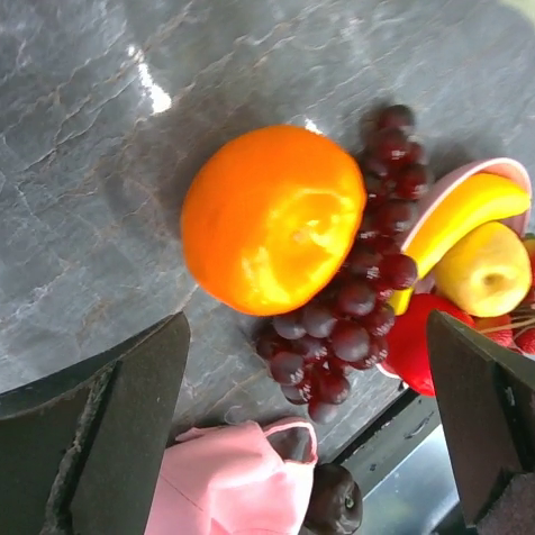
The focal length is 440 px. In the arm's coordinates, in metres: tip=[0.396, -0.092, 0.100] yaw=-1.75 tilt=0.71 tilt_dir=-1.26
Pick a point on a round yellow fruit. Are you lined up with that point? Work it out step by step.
Round yellow fruit: at (482, 273)
Where the gripper would land if it went straight down: (252, 276)
Offset right in the picture ~ 0.188 m
Offset up in the picture ~ -0.078 m
Picture right, in the arm's axes = (cos(yaw), sin(yaw)) = (cos(-1.75), sin(-1.75)) = (-0.178, -0.984)
Picture up, in the arm's axes = (-sin(yaw), cos(yaw)) = (0.984, -0.178)
Move = offset right * picture right + offset up * picture up = 0.188 * (-0.178, -0.984) + (-0.078) * (0.984, -0.178) = (-0.110, -0.171) m
Goal = tip + move = (0.396, -0.092) + (-0.110, -0.171) = (0.286, -0.263) m
Length of the move = sqrt((-0.110)**2 + (-0.171)**2) = 0.203 m
Lined up (within 0.02 m)? 0.203 >= 0.02, so no
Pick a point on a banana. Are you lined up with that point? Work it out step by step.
Banana: at (486, 198)
Where the gripper would land if it went straight down: (252, 276)
Offset right in the picture ~ 0.204 m
Offset up in the picture ~ -0.030 m, after correcting for the viewing angle (in raw pixels, the point is above the landing spot)
Picture right, in the arm's axes = (cos(yaw), sin(yaw)) = (cos(-1.75), sin(-1.75)) = (-0.178, -0.984)
Picture up, in the arm's axes = (-sin(yaw), cos(yaw)) = (0.984, -0.178)
Move = offset right * picture right + offset up * picture up = 0.204 * (-0.178, -0.984) + (-0.030) * (0.984, -0.178) = (-0.066, -0.195) m
Goal = tip + move = (0.396, -0.092) + (-0.066, -0.195) = (0.330, -0.287) m
Length of the move = sqrt((-0.066)**2 + (-0.195)**2) = 0.206 m
Lined up (within 0.02 m)? 0.206 >= 0.02, so no
